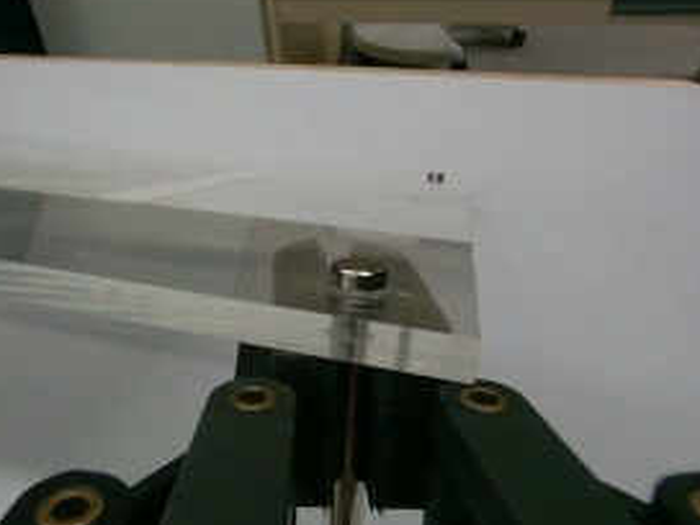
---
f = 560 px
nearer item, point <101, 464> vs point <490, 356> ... point <101, 464>
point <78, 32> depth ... 142.1 centimeters
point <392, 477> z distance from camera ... 7.6 centimeters
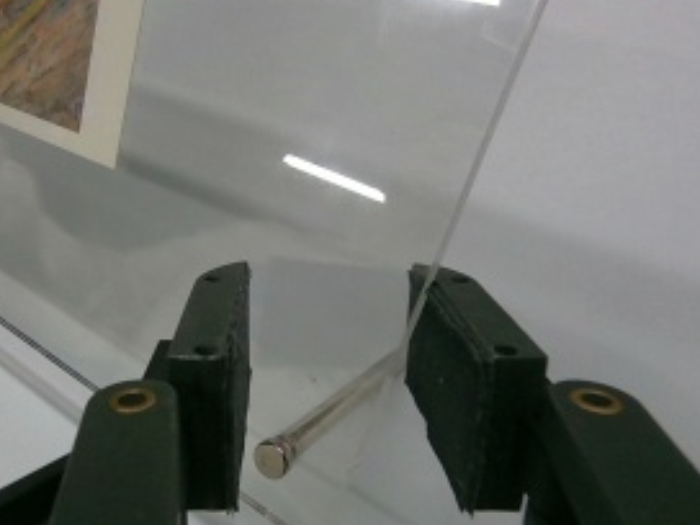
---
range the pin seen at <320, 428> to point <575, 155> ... 15.0 centimeters
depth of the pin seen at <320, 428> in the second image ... 13.3 centimeters
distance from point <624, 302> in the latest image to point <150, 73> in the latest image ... 18.5 centimeters
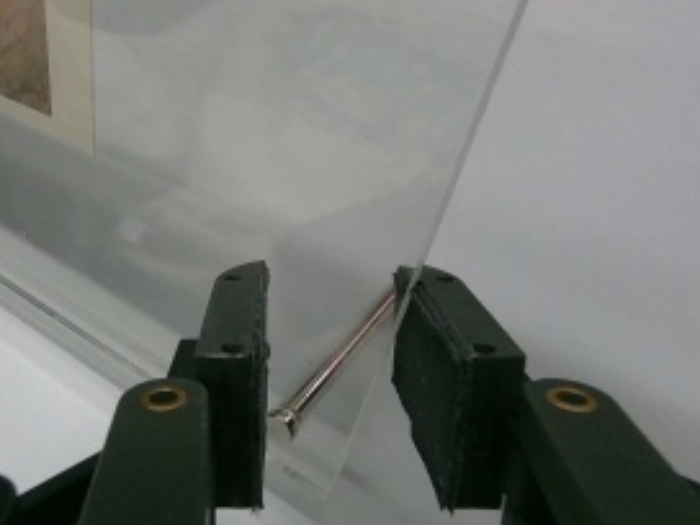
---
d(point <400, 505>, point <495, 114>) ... 14.8 centimeters
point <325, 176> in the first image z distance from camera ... 32.9 centimeters
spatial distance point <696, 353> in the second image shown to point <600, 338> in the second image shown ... 2.5 centimeters
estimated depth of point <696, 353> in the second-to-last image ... 17.0 centimeters
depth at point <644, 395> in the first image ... 21.1 centimeters
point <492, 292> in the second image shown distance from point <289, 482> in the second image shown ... 9.2 centimeters
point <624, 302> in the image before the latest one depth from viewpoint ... 18.1 centimeters
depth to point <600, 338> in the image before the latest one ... 17.4 centimeters
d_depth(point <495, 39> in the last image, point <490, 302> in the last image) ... 7.2 centimeters
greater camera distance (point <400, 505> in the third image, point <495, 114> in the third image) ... point <495, 114> in the third image
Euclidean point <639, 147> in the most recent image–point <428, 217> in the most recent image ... 8.3 centimeters
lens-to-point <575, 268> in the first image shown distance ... 26.3 centimeters
